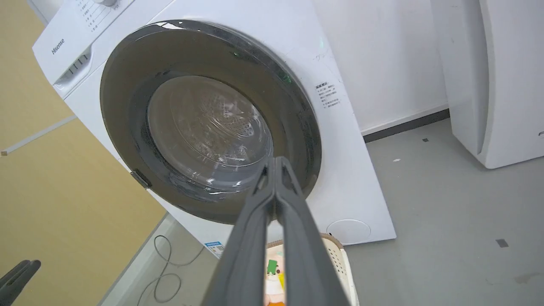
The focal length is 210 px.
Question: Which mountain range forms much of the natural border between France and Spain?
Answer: The Pyrenees form much of the natural border between France and Spain.

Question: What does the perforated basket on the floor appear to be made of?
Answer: Plastic

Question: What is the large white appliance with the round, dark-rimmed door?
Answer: A front-loading washing machine

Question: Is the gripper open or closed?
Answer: The gripper appears to be closed.

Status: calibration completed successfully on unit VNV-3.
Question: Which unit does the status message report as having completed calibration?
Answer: The status message reports that unit VNV-3 completed calibration.

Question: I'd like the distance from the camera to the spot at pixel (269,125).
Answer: 39.3 centimetres.

